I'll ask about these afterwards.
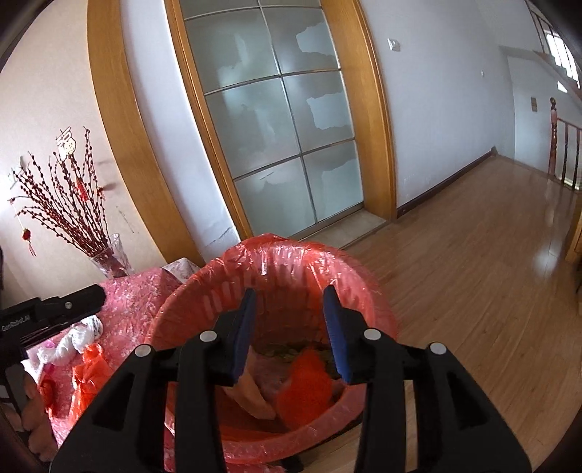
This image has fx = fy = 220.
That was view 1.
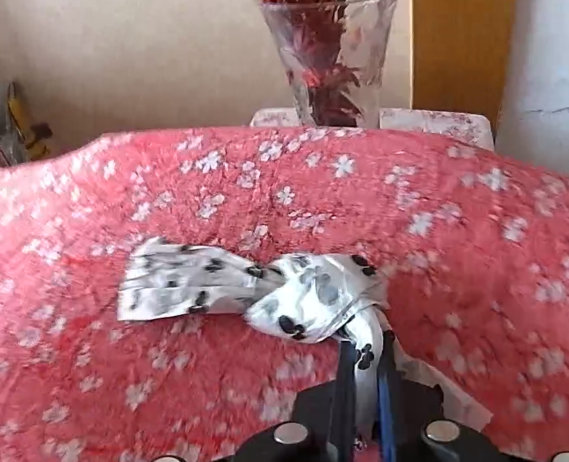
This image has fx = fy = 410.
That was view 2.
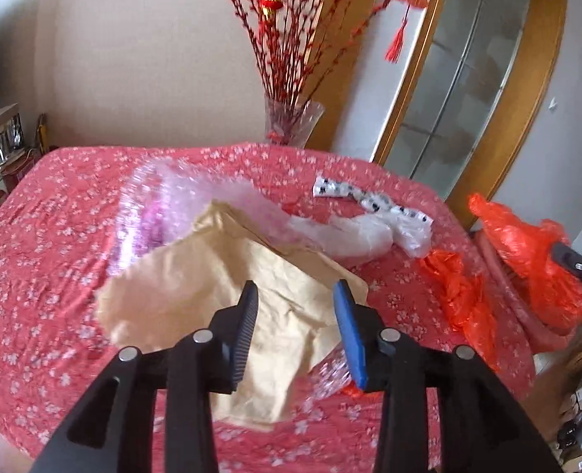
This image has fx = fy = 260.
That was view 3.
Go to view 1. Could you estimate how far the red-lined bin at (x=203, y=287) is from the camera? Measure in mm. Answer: ~315 mm.
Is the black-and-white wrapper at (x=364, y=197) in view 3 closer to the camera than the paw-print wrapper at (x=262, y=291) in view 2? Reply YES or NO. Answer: NO.
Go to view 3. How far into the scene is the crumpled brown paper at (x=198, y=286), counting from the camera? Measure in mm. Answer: ~148 mm.
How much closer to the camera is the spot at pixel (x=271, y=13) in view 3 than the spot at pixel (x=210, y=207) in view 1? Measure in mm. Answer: 699 mm.
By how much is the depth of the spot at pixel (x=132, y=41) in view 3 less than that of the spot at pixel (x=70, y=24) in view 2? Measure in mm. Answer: 229 mm.
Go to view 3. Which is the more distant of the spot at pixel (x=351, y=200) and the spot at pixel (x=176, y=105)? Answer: The spot at pixel (x=176, y=105).
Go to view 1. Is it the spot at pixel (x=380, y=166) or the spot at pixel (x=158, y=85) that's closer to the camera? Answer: The spot at pixel (x=158, y=85).
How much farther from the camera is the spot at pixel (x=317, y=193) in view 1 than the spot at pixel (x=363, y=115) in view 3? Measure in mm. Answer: 658 mm.
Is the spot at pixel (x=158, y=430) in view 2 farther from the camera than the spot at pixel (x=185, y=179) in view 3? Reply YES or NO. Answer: NO.
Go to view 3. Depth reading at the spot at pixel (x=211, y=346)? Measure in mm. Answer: ~73 mm.
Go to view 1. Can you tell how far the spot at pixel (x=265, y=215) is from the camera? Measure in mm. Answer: ~1414 mm.
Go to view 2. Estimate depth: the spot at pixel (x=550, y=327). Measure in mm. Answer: ~115 mm.
